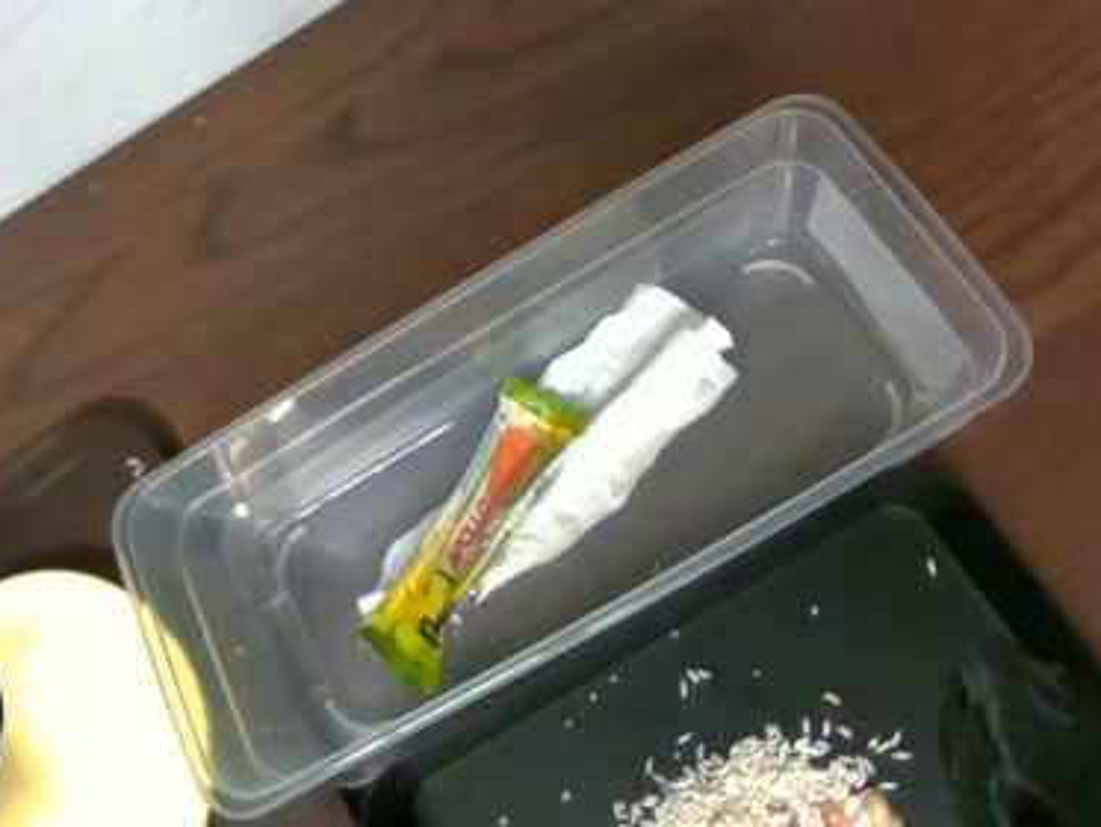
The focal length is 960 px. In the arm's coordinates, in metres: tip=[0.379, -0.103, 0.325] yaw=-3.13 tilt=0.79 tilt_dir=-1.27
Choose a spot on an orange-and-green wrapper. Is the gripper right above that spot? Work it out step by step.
Orange-and-green wrapper: at (535, 426)
Where the gripper would land: (677, 689)
Offset right in the image ≈ -0.054 m
Offset up in the image ≈ 0.110 m
Image right, in the arm's axes = (cos(yaw), sin(yaw)) = (cos(-3.13), sin(-3.13)) = (-1.000, -0.012)
Image up, in the arm's axes = (-sin(yaw), cos(yaw)) = (0.012, -1.000)
Move = offset right · image right + offset up · image up = -0.054 · (-1.000, -0.012) + 0.110 · (0.012, -1.000) = (0.055, -0.109) m
New position = tip + move = (0.379, -0.103) + (0.055, -0.109) = (0.434, -0.212) m
Distance to move = √(0.055² + (-0.109)²) = 0.122 m
Lined up (within 0.02 m)? 0.122 ≥ 0.02, so no
